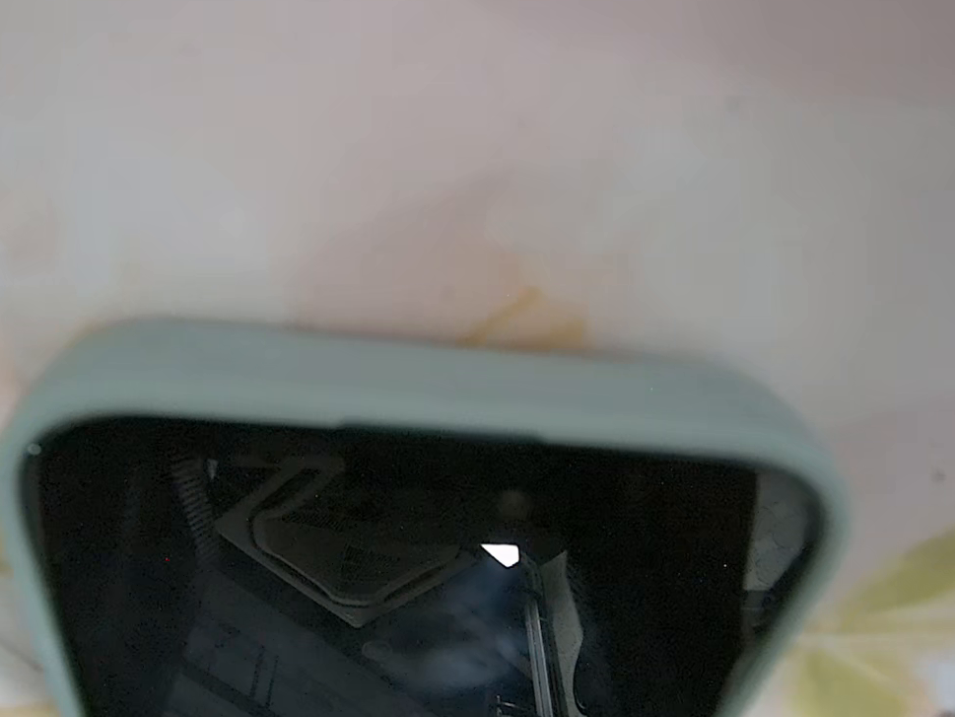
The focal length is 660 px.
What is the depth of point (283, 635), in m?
0.073
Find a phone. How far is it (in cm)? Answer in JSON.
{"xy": [422, 590], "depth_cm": 6.9}
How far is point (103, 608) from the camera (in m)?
0.066
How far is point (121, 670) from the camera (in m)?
0.071
